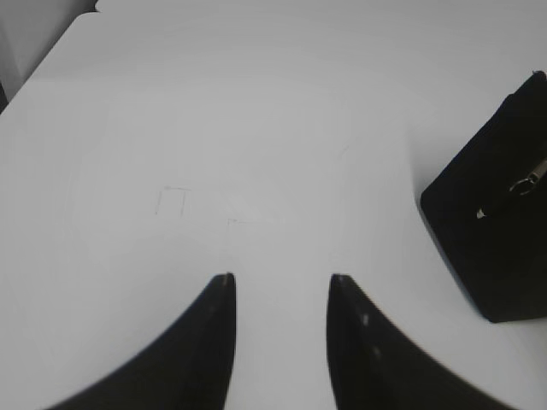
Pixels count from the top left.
Q1. Find the depth of the bag @ (x=496, y=231). Measure in metres. Just the number.
A1. 0.30

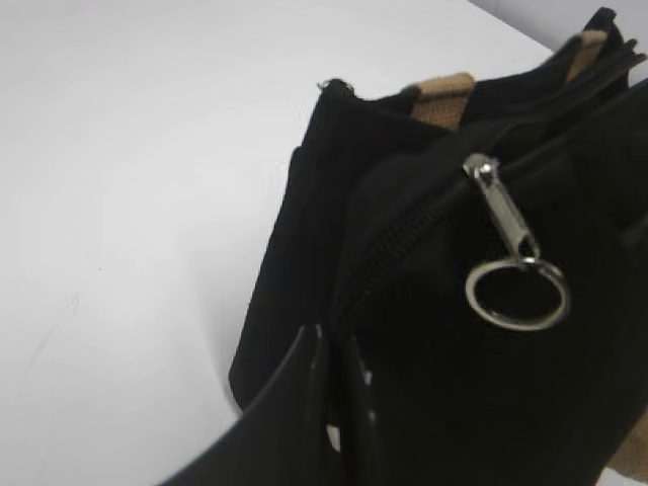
Q2. Find the depth of point (x=76, y=334). Measure in metres. Just the number.
A2. 0.24

